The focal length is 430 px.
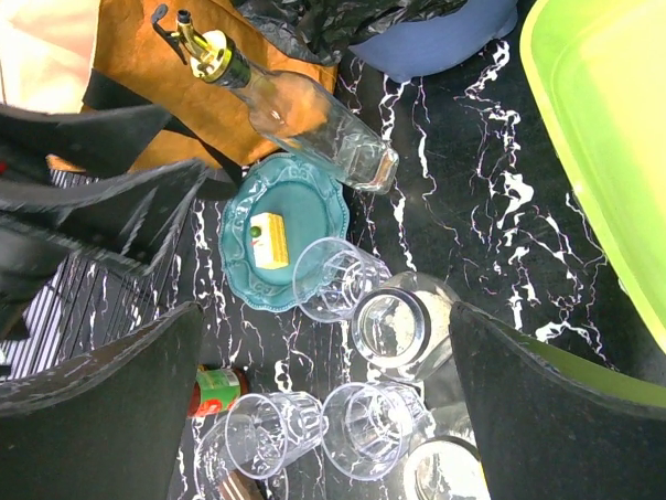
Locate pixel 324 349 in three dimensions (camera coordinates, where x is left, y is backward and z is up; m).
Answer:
(0.010, -0.515, -0.119)

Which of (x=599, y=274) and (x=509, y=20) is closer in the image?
(x=599, y=274)

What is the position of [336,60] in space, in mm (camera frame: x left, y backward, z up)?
(-3, -342, 149)

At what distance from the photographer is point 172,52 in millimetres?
423

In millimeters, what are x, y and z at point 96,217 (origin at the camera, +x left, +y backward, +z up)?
(139, -253, 19)

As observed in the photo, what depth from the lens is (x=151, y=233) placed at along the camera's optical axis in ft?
0.92

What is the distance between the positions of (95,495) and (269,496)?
51.5cm

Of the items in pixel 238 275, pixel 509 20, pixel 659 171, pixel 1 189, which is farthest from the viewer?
pixel 238 275

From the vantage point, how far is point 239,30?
469 millimetres

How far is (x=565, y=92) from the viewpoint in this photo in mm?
408

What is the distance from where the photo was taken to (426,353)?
0.36 metres

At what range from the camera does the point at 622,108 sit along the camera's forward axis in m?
0.39

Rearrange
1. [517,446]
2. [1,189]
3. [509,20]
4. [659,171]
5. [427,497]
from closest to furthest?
[517,446] < [1,189] < [427,497] < [659,171] < [509,20]

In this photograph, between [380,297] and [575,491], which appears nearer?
[575,491]

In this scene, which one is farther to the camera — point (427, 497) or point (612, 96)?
point (612, 96)

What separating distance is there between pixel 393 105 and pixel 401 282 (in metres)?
0.24

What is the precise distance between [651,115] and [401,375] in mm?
316

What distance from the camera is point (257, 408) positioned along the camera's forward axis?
0.49m

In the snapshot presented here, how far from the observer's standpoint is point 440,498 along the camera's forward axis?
1.069 ft

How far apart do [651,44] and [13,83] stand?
0.62m

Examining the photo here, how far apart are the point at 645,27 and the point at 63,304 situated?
38.08 inches

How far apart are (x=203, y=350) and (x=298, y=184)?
0.28 metres

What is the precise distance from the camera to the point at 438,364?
1.335 feet
